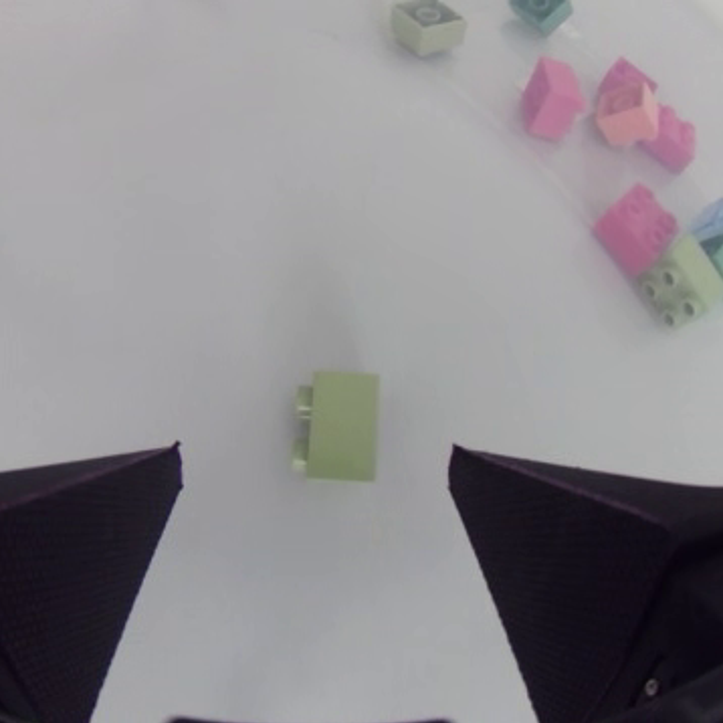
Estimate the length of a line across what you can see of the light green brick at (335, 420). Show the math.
Physical size ≈ 3.0 cm
Endpoints: (332, 478), (338, 371)
Size in pixels = √((338 − 332)² + (478 − 371)²) = 107 px
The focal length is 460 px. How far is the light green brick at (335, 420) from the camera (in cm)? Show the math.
Distance from the camera = focal length × physical size ÷ size in pixels = 460 × 3.0 ÷ 107 = 12.9 cm
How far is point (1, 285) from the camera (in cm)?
17.2
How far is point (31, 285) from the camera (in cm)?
17.2
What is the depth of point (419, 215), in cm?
18.5
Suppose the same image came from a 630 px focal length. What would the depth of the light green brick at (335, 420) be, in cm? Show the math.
Distance from the camera = focal length × physical size ÷ size in pixels = 630 × 3.0 ÷ 107 = 17.7 cm
